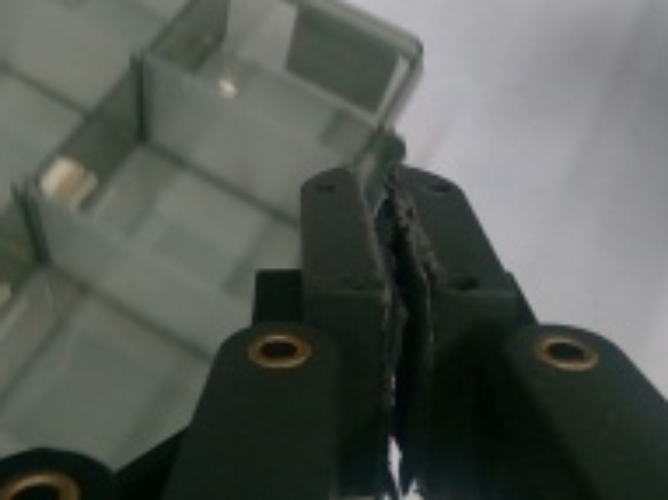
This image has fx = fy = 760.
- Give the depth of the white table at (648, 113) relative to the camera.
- 27.9 centimeters
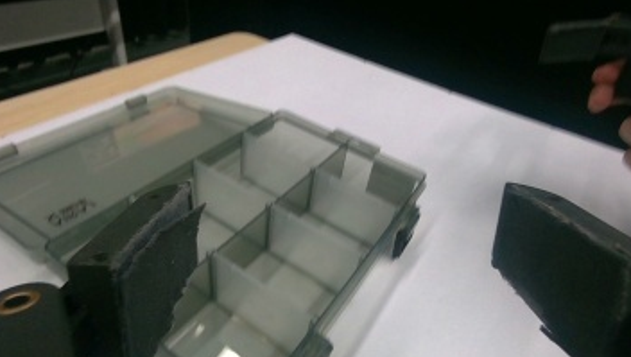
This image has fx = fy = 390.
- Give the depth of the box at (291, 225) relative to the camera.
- 23.0 centimeters
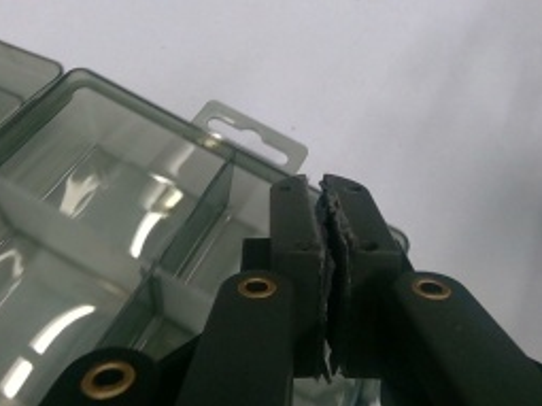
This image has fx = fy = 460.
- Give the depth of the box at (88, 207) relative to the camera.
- 18.1 centimeters
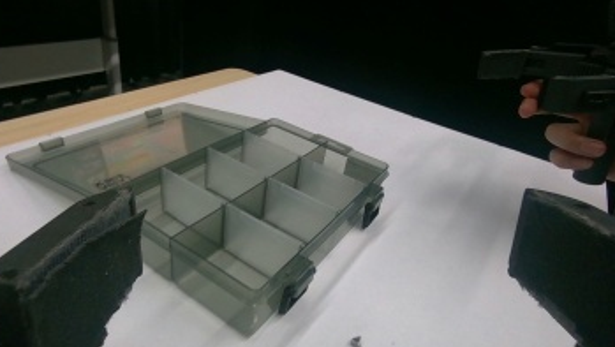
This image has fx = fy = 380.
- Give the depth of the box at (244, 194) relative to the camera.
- 27.4 centimeters
